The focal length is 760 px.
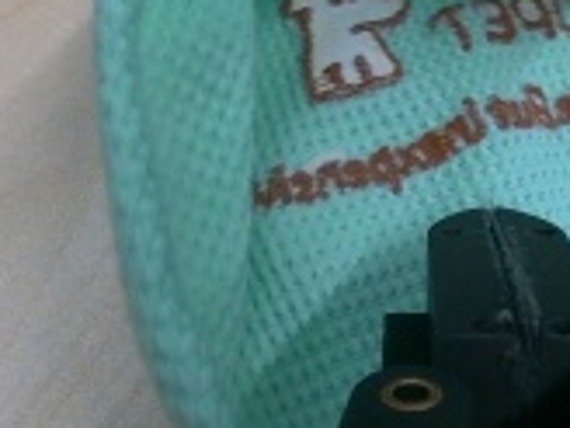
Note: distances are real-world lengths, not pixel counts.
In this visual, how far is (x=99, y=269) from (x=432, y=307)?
0.182 feet

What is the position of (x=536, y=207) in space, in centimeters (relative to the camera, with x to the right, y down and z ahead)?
(3.3, -0.1, 9.6)

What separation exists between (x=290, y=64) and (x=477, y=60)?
0.086ft

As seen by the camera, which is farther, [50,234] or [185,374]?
[50,234]

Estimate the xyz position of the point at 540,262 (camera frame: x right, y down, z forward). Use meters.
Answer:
(0.030, 0.006, 0.084)

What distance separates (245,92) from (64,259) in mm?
39

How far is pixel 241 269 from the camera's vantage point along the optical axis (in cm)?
9.5

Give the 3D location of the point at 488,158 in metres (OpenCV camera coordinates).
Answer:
(0.027, -0.007, 0.098)

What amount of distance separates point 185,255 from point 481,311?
0.04 m

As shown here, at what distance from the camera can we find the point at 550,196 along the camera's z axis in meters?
0.10

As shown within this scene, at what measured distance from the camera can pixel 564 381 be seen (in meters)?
0.07

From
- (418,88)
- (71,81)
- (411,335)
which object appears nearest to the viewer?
(411,335)

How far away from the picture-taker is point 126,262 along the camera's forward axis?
0.10 m

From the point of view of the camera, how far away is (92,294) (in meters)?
0.12

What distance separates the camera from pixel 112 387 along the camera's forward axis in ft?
0.36

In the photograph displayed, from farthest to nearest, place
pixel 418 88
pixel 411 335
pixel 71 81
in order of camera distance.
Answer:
pixel 71 81
pixel 418 88
pixel 411 335

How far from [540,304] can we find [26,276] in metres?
0.07

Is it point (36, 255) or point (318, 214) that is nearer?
point (318, 214)

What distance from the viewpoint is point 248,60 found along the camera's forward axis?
3.97 inches

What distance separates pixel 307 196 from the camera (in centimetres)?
9.8

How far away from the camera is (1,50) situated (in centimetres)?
13.0

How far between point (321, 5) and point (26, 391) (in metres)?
0.07
